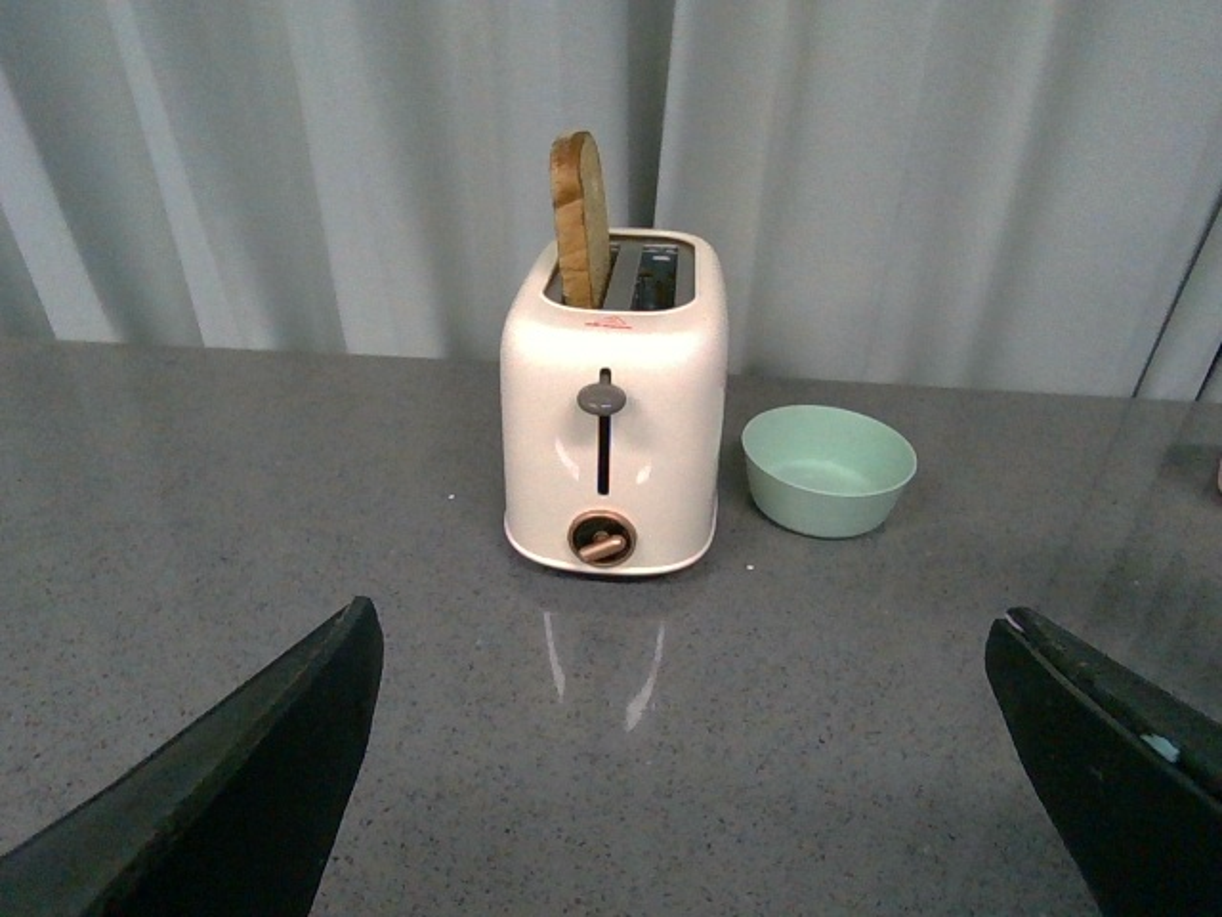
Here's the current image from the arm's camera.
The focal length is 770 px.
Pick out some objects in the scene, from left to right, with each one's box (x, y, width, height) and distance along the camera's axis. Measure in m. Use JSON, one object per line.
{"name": "cream toaster", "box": [500, 229, 227, 348], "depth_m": 0.373}
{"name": "bread slice", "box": [550, 130, 61, 179], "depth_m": 0.419}
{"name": "mint green bowl", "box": [743, 405, 173, 134], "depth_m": 0.574}

